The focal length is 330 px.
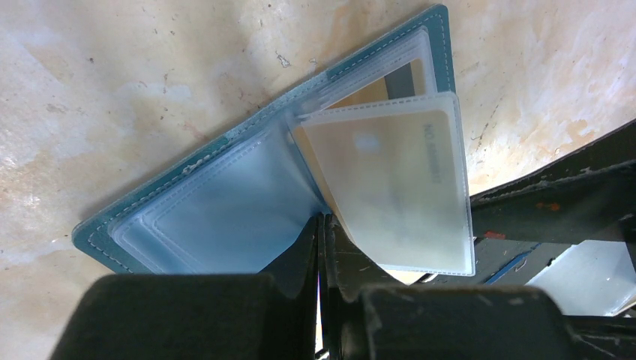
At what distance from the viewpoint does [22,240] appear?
3.92 inches

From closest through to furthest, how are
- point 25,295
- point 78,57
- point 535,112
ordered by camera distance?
point 78,57 → point 25,295 → point 535,112

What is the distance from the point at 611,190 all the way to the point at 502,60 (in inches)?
3.74

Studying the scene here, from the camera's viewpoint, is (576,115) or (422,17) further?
(576,115)

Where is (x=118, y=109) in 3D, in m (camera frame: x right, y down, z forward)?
(-0.061, -0.021, 0.096)

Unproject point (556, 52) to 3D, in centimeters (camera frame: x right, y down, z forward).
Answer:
(13.7, -7.5, 18.8)

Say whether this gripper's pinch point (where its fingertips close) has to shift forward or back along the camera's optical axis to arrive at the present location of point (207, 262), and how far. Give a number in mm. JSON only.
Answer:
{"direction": "back", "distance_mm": 21}

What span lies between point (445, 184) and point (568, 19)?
0.147 metres

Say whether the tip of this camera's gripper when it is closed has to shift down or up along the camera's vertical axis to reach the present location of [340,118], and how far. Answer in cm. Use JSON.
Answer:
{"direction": "up", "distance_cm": 4.1}

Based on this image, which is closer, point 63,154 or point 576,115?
point 63,154

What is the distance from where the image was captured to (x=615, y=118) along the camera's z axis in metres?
0.268

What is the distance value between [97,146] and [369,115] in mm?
85

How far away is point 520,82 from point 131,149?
0.648ft

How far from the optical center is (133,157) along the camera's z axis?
0.104m

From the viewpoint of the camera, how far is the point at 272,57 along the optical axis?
111mm

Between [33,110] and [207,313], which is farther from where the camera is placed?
[33,110]

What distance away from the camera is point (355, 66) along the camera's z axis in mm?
123

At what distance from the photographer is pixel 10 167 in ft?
0.296

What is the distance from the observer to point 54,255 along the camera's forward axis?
0.106 metres

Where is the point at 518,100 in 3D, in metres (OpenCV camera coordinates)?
(0.116, -0.047, 0.191)

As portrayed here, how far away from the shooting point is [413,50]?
129 millimetres

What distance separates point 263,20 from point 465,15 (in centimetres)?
9.4

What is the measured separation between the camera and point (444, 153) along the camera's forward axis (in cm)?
10.4

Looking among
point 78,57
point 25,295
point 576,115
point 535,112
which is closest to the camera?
point 78,57

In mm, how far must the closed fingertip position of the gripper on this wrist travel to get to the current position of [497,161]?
134

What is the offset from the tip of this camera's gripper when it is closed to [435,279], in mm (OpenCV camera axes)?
(83, 54, 90)

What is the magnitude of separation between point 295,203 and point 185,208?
0.043 metres
